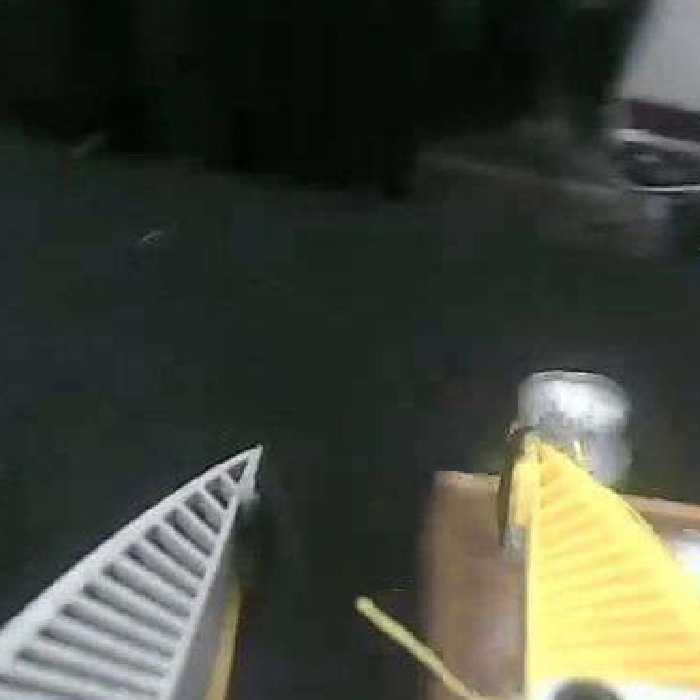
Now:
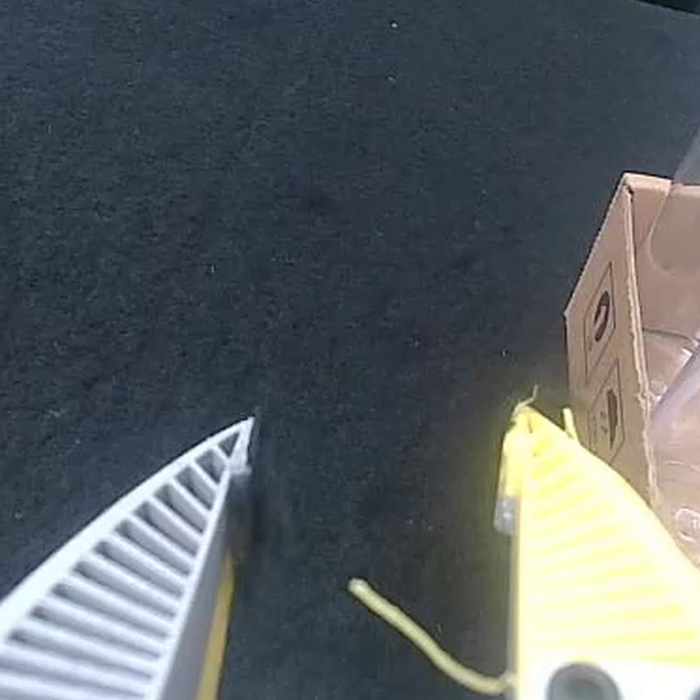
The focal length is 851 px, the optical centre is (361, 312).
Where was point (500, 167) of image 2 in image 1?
[400, 376]
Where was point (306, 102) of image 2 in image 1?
[247, 322]
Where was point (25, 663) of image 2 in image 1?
on the gripper
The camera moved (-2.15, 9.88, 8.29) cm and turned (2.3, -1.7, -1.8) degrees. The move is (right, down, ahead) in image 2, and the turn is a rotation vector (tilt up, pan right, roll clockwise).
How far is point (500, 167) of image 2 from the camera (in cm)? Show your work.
Match in image 1: (400, 376)
Lens distortion: small
Without the rotation = (400, 376) rotated by (-2.3, 1.7, 1.8) degrees = (423, 412)
Parallax in y = 412 − 167 = 245 px
Pixels from centre = 412 − 312 = 100 px
Depth = (focal length × move down − pixels from centre × move ahead) ÷ parallax = (851 × 9.88 − 100 × 8.29) ÷ 245 = (8407.88 − 829) ÷ 245 = 7578.88 ÷ 245 = 30.9 cm
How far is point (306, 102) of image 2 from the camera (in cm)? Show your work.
Match in image 1: (247, 322)
Lens distortion: small
Without the rotation = (247, 322) rotated by (-2.3, 1.7, 1.8) degrees = (272, 353)
Parallax in y = 353 − 102 = 251 px
Pixels from centre = 353 − 312 = 41 px
Depth = (focal length × move down − pixels from centre × move ahead) ÷ parallax = (851 × 9.88 − 41 × 8.29) ÷ 251 = (8407.88 − 339.89) ÷ 251 = 8067.99 ÷ 251 = 32.1 cm
